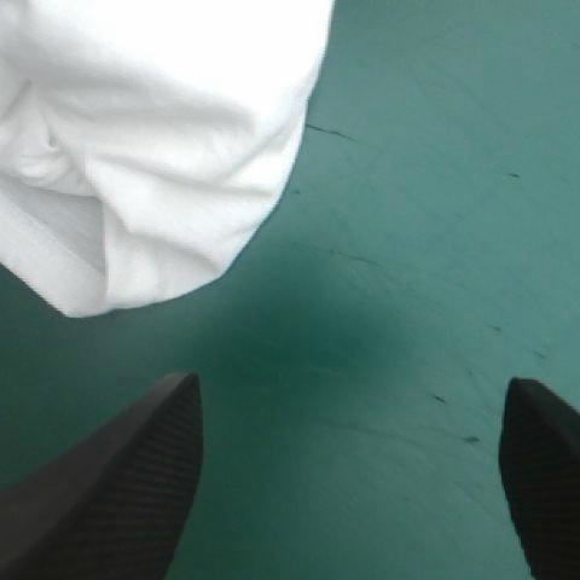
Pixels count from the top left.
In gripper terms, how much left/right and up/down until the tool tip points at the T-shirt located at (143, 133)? left by 61 millimeters, up by 46 millimeters
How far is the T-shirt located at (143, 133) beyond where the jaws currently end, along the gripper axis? 75 millimeters
